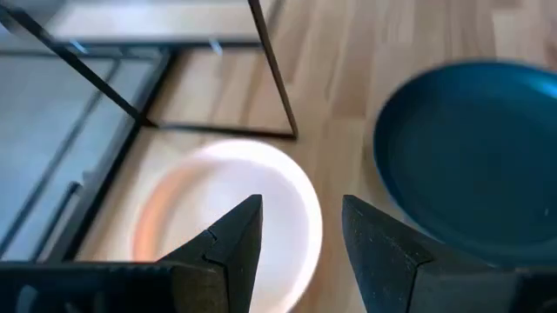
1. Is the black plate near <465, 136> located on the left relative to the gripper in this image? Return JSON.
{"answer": false}
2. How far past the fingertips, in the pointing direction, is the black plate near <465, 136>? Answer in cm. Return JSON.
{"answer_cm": 16.5}
